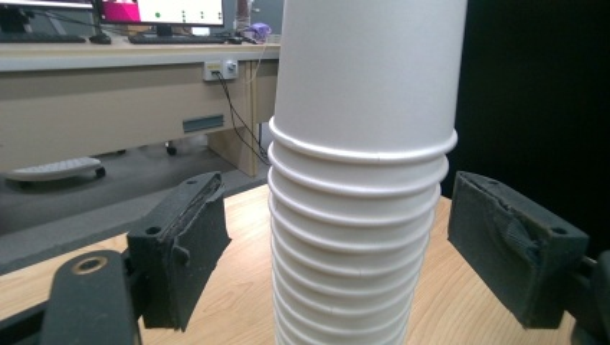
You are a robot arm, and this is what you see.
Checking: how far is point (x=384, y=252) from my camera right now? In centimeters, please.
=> about 13.6 centimetres
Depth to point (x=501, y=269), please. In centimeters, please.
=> about 7.8 centimetres
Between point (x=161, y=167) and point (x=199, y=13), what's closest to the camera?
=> point (x=199, y=13)
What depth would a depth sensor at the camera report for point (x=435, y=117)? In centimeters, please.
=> about 11.9 centimetres
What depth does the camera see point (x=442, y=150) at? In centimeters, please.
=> about 12.5 centimetres
